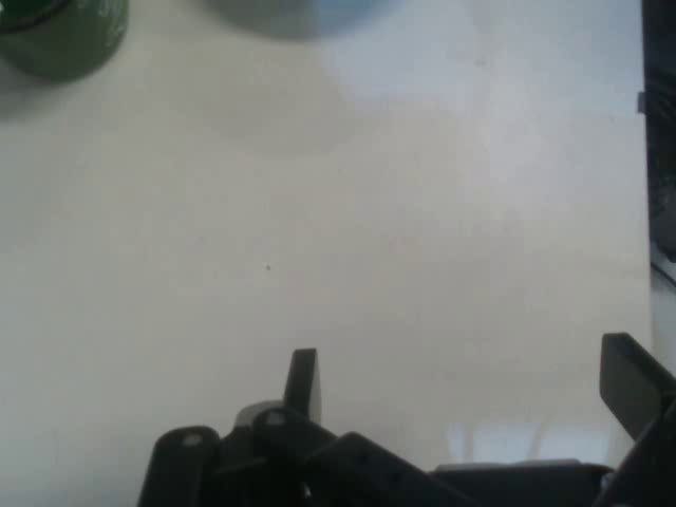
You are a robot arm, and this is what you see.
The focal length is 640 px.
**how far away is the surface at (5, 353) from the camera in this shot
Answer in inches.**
13.3 inches

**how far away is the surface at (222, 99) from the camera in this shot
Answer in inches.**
14.1 inches

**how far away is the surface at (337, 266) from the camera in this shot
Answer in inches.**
14.0 inches

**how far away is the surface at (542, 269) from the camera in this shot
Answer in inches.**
14.4 inches

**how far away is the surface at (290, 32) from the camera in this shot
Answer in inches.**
14.3 inches

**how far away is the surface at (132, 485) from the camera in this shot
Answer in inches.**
13.3 inches

